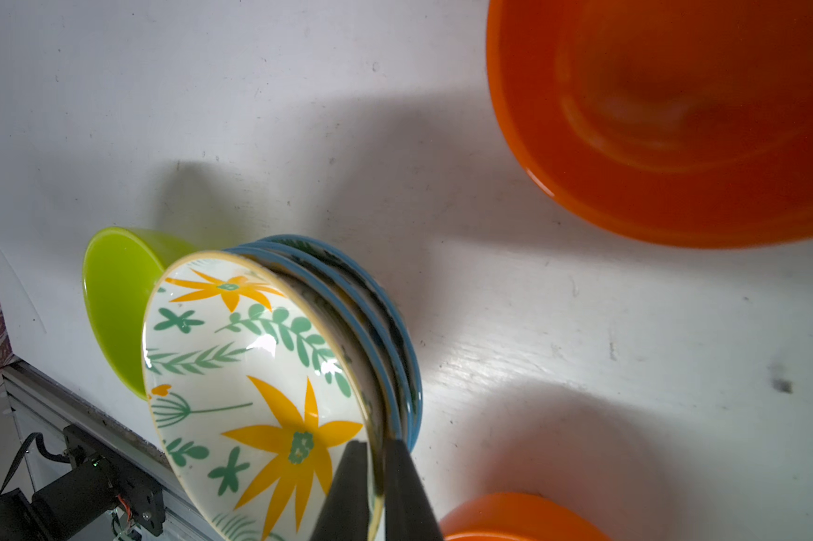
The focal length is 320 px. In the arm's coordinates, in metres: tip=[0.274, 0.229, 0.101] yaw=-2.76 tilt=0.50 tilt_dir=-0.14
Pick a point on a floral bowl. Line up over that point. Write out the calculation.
Floral bowl: pixel (259, 389)
Where the gripper would land: (402, 412)
Error right in the picture ≈ -0.083 m
Error up in the picture ≈ -0.018 m (measured in the arm's xy plane; from this camera angle, the point appears above the landing spot)
Picture right, in the arm's axes = (cos(yaw), sin(yaw)) = (cos(-2.76), sin(-2.76)) = (-0.928, -0.372)
Picture up, in the arm's axes = (-sin(yaw), cos(yaw)) = (0.372, -0.928)
Move = error right × picture right + error up × picture up = -0.083 × (-0.928, -0.372) + (-0.018) × (0.372, -0.928) = (0.070, 0.048) m
New position = tip + move = (0.274, 0.229) + (0.070, 0.048) = (0.344, 0.277) m
Distance to move = √(0.070² + 0.048²) = 0.085 m
Lined up to begin with (within 0.02 m)? 0.085 ≥ 0.02, so no
